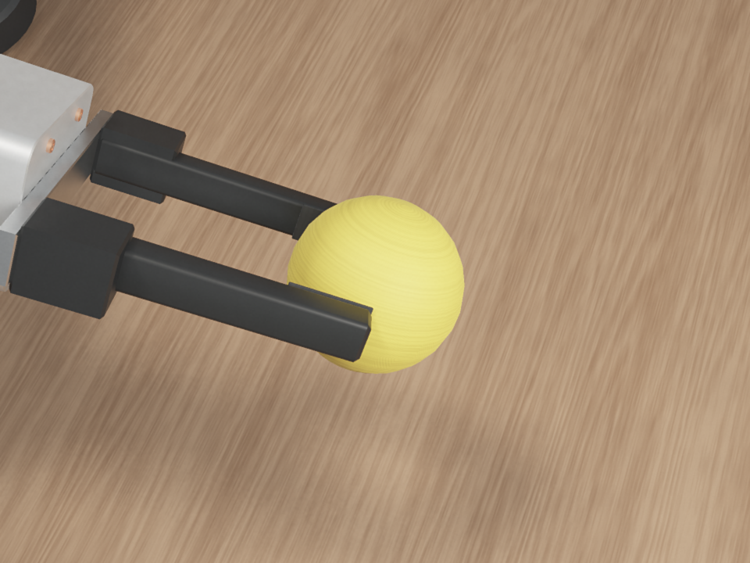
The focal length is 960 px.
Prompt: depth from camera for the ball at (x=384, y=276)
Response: 33 cm

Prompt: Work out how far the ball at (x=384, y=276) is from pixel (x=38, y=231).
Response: 11 cm

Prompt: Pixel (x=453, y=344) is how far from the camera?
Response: 66 cm

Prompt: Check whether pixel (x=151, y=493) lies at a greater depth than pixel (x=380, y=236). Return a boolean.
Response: True

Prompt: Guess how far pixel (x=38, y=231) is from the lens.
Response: 29 cm

